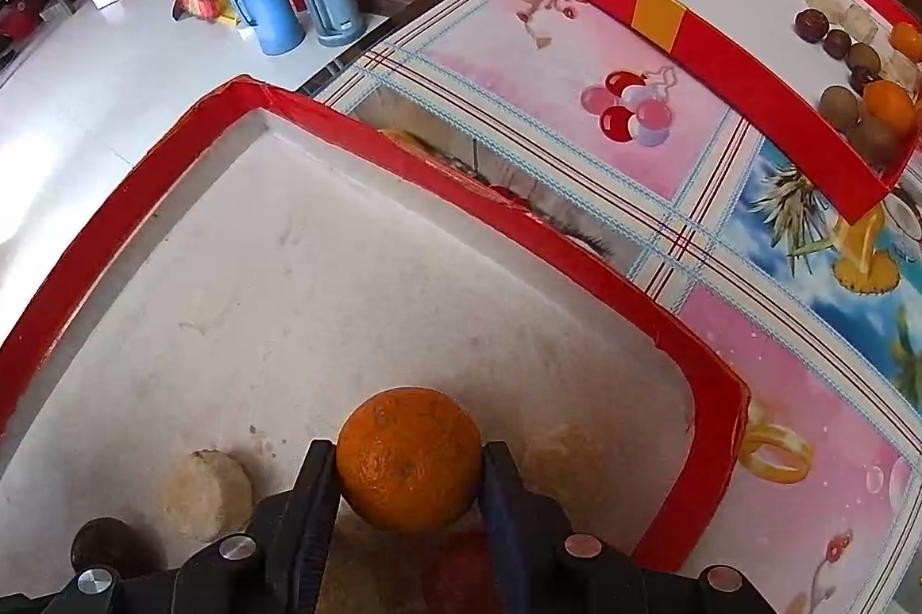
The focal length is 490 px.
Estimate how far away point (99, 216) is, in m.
0.146
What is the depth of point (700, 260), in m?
0.148
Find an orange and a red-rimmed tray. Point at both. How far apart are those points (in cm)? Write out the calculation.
Orange: pixel (407, 454), depth ~ 10.3 cm
Red-rimmed tray: pixel (720, 397), depth ~ 11.0 cm
Gap in the image plane ~ 8.4 cm
Depth gap = 11.0 - 10.3 = 0.7 cm
Straight-line distance = sqrt(gap in the image plane**2 + depth gap**2) = sqrt(8.4**2 + 0.7**2) = 8.4 cm
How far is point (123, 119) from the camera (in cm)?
145.9
